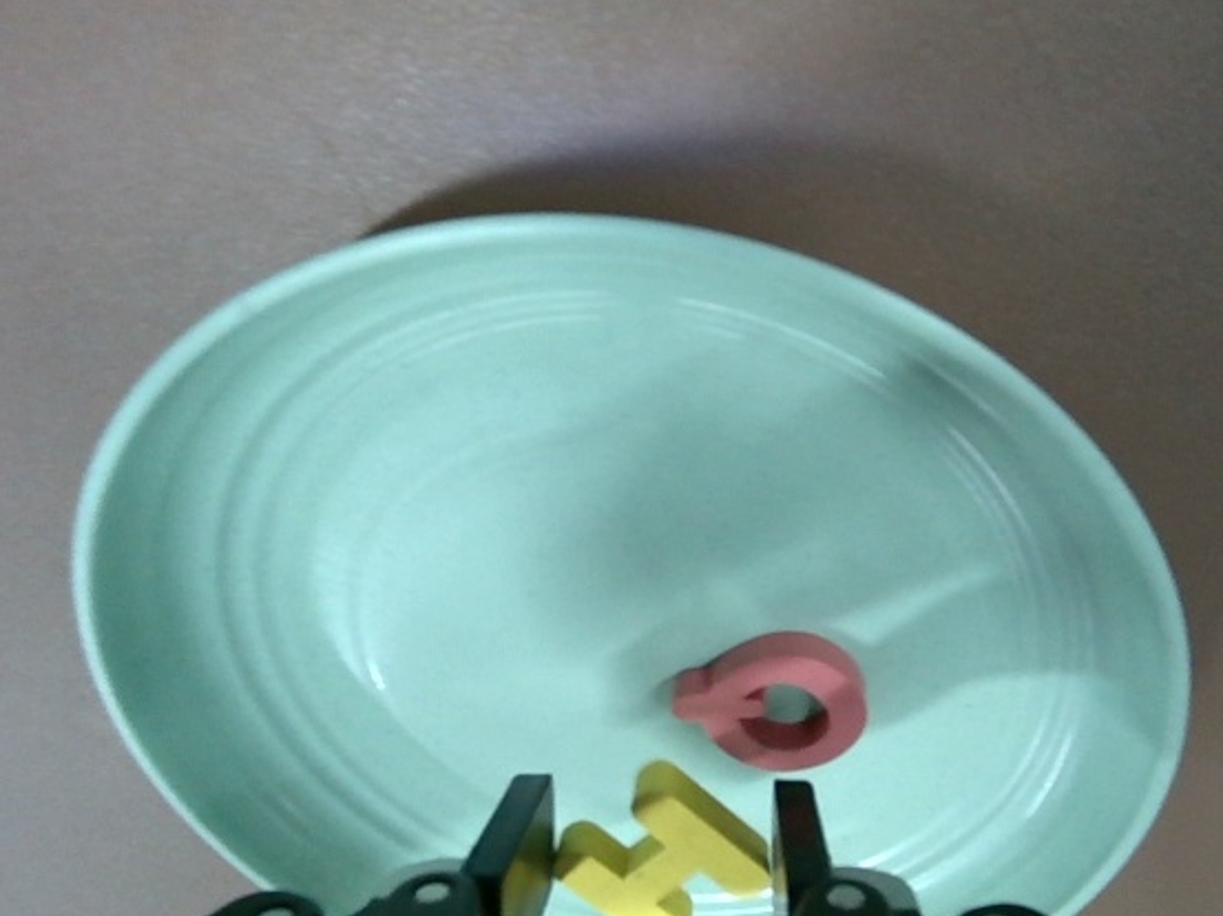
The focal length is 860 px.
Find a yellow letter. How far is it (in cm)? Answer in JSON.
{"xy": [662, 850], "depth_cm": 14.3}
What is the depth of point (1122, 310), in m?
0.14
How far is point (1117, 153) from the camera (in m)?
0.12
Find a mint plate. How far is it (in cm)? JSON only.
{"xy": [266, 540], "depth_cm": 16.7}
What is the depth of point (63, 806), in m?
0.23
